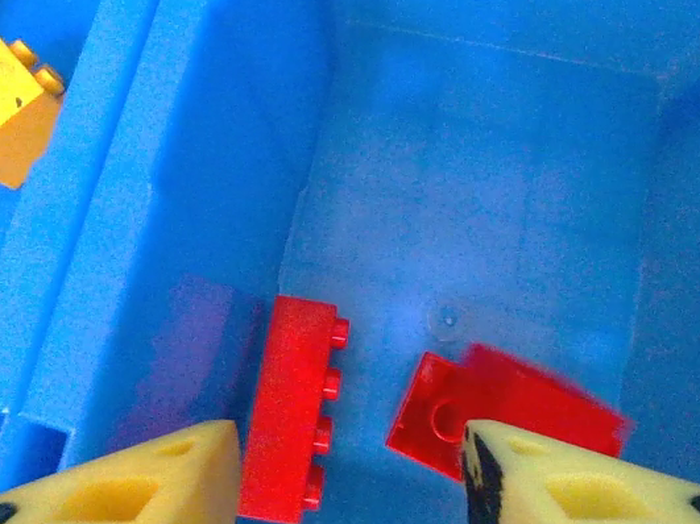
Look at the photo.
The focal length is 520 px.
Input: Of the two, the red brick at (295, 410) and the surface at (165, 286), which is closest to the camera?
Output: surface at (165, 286)
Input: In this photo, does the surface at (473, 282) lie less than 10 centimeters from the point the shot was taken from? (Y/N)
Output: N
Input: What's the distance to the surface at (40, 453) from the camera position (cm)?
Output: 8.0
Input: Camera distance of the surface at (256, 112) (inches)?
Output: 4.9
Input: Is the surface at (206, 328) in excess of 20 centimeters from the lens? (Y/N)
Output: N
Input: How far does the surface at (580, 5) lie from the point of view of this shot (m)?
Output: 0.169
